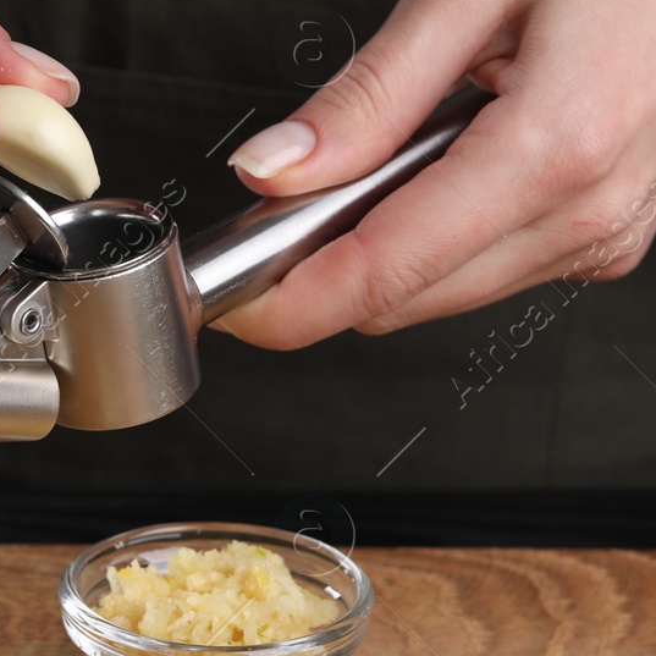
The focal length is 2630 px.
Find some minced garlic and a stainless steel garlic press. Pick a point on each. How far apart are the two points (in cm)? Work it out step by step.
Minced garlic: at (216, 597), depth ≈ 60.2 cm
Stainless steel garlic press: at (17, 382), depth ≈ 56.2 cm
Difference in the image plane ≈ 6.8 cm
Depth difference = 60.2 − 56.2 = 4.0 cm
Distance = √(difference in the image plane² + depth difference²) = √(6.8² + 4.0²) = 7.9 cm
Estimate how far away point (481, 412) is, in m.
0.81
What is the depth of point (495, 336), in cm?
79.1
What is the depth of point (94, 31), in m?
0.77
